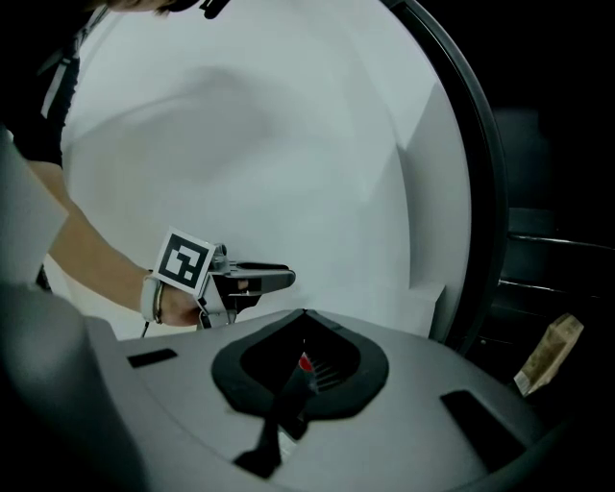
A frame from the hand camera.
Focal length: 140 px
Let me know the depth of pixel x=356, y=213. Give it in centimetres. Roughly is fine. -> 48
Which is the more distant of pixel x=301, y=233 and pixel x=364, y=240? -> pixel x=364, y=240
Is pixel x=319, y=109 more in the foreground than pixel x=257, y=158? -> No.
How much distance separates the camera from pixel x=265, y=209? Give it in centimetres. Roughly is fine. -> 33
